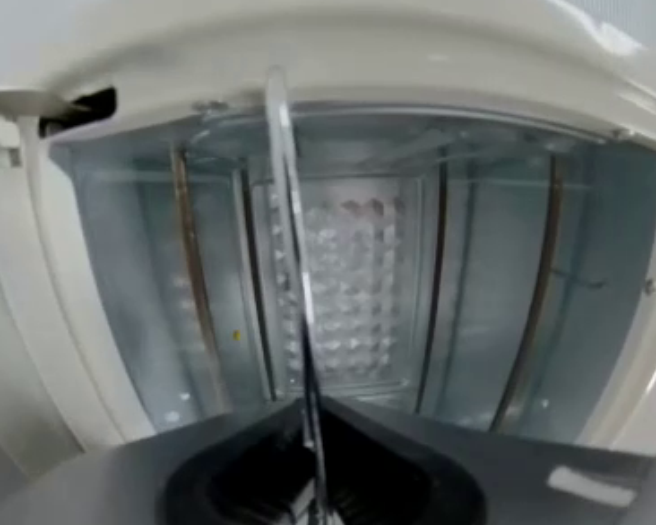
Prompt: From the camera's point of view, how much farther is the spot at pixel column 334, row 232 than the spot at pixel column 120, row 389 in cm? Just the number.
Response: 23.3

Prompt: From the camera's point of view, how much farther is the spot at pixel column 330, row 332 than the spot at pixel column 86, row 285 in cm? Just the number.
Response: 27.6

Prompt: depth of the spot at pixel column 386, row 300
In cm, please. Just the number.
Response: 32.6

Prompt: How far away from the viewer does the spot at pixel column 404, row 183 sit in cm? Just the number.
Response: 28.6

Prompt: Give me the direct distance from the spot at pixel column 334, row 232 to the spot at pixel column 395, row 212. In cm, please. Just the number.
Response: 7.1

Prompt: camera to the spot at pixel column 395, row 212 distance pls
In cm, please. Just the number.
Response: 29.6

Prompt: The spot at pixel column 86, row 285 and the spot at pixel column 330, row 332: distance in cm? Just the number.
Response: 29.6

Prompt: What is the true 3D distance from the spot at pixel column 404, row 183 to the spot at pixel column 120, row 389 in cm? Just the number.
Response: 29.4

